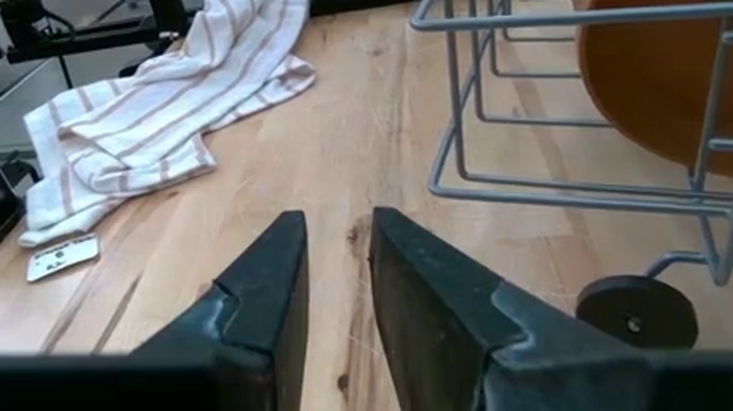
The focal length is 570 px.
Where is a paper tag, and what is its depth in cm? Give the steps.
Pixel: (73, 251)
Endpoints: (27, 270), (98, 241)
Size in pixels = sqrt((98 - 27)^2 + (270 - 241)^2) = 77 px
Real size ≈ 5.2 cm
Depth = focal length * real size / size in pixels = 570 * 5.2 / 77 = 38.5 cm
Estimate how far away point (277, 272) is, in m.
0.077
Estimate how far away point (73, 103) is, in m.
0.577
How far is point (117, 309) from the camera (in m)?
0.349
